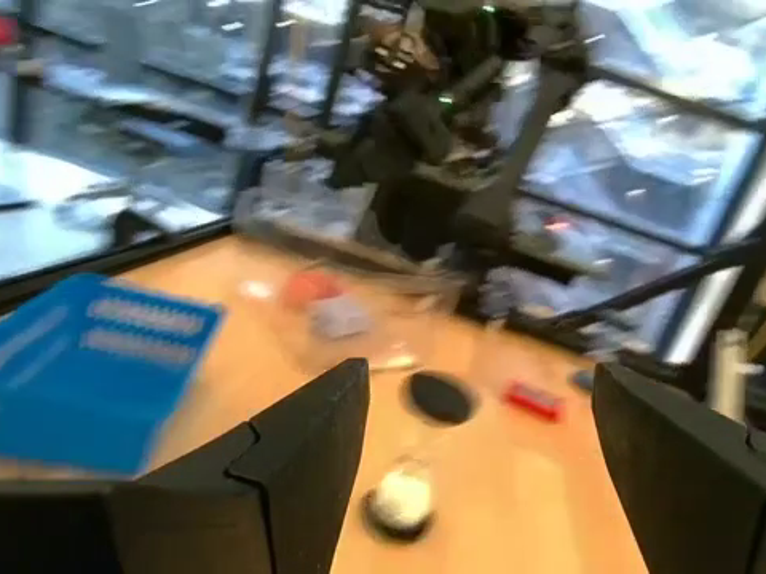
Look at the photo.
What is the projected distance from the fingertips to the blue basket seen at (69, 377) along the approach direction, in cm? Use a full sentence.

Looking down the gripper's axis, the fingertips are behind the blue basket seen at (69, 377) by 22.1 cm.

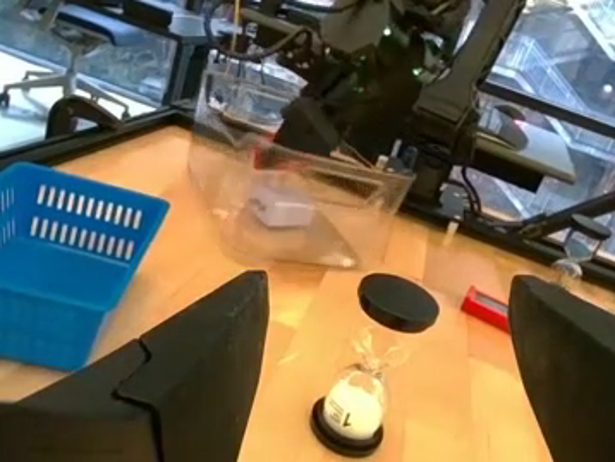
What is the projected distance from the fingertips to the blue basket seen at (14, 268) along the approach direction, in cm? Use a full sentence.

Looking down the gripper's axis, the fingertips are behind the blue basket seen at (14, 268) by 24.1 cm.

